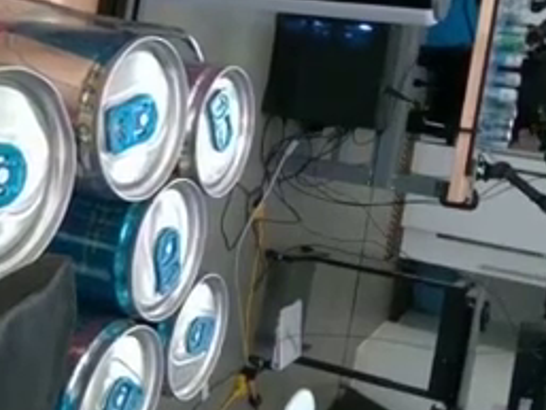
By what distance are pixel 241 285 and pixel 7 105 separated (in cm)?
275.8

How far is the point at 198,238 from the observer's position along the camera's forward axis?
26.9 cm

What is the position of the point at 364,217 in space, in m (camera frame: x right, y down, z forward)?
(0.517, 0.068, 3.970)

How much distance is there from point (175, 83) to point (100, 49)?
35 mm

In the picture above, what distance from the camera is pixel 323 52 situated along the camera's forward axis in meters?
2.976

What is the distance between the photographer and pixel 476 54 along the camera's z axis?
295.1 cm

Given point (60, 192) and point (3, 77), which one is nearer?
point (3, 77)

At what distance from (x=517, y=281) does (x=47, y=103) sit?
4354 millimetres

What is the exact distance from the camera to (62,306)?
100mm

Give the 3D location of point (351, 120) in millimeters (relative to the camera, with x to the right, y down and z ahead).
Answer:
(340, -373, 3017)

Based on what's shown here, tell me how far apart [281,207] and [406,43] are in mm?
924

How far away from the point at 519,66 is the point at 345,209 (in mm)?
1182

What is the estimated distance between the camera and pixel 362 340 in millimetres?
4322

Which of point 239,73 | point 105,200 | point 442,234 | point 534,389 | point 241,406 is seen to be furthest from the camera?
point 442,234

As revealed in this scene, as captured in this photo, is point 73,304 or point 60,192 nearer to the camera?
point 73,304

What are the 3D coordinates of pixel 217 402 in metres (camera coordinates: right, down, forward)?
(-0.233, 0.820, 2.911)

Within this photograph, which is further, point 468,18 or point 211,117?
point 468,18

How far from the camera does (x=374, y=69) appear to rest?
9.733 feet

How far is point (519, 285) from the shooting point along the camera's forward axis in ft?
13.657

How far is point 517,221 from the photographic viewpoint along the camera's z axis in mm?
4274

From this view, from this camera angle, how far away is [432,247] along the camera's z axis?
14.789 ft

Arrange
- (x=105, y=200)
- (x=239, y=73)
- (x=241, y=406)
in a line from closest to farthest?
(x=105, y=200) → (x=239, y=73) → (x=241, y=406)

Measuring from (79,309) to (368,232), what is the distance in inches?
151.77
